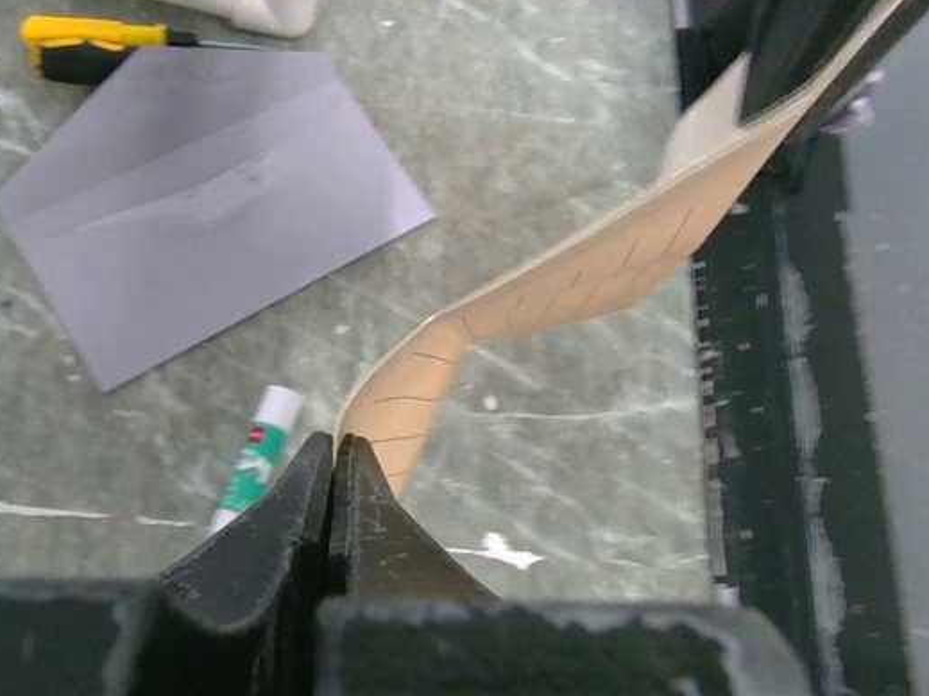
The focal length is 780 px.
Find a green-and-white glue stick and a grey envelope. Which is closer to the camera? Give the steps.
Green-and-white glue stick: at (281, 405), depth ≈ 40.2 cm
Grey envelope: at (213, 186), depth ≈ 44.7 cm
Compare the depths: 40.2 < 44.7
Closer: green-and-white glue stick
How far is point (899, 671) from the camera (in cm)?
43.5
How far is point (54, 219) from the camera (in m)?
0.422
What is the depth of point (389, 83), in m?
0.502
